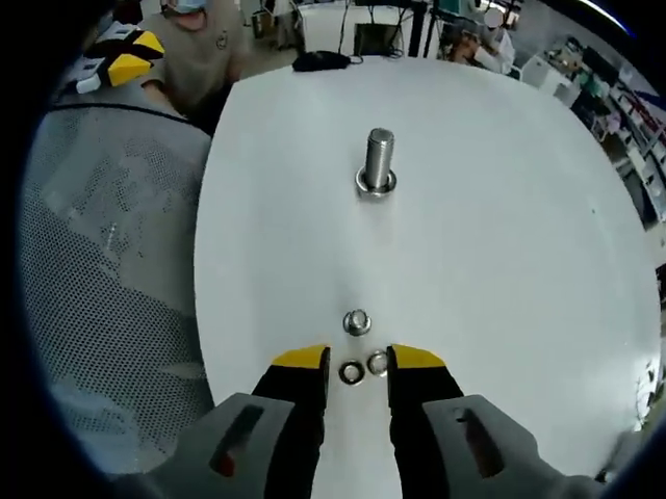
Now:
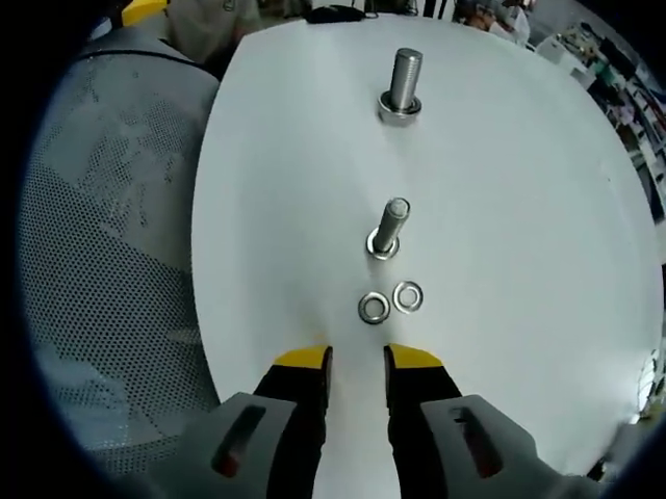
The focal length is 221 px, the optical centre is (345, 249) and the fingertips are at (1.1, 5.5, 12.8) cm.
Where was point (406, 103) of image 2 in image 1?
[381, 182]
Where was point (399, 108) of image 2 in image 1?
[374, 187]
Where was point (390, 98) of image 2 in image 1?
[366, 178]
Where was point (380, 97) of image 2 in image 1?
[357, 175]
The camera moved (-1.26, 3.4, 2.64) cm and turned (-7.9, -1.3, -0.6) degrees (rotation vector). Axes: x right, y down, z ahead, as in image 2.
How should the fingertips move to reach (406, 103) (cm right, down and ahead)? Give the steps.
Same point in image 1: (381, 182)
Lens distortion: too large to triangulate
Estimated depth ≈ 14.0 cm
Right of the camera ≈ 4.8 cm
Down from the camera ≈ -11.4 cm
Offset = (right, down, depth) − fingertips = (4.8, -11.4, 14.0) − (1.1, 5.5, 12.8) = (3.7, -16.9, 1.2) cm
Between the fingers? no
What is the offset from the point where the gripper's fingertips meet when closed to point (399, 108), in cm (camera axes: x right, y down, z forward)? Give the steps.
Same point in image 1: (374, 187)
Lens distortion: too large to triangulate
Estimated depth ≈ 14.6 cm
Right of the camera ≈ 4.3 cm
Down from the camera ≈ -11.2 cm
Offset = (right, down, depth) − fingertips = (4.3, -11.2, 14.6) − (1.1, 5.5, 12.8) = (3.2, -16.7, 1.8) cm
Between the fingers? no
